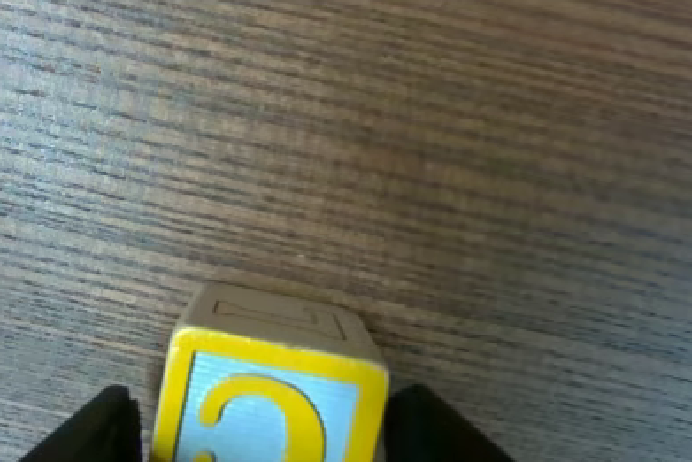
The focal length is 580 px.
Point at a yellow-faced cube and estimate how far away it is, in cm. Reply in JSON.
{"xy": [276, 376], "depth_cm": 8.4}
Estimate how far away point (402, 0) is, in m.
0.105
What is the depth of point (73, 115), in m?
0.107
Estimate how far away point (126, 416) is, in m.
0.089
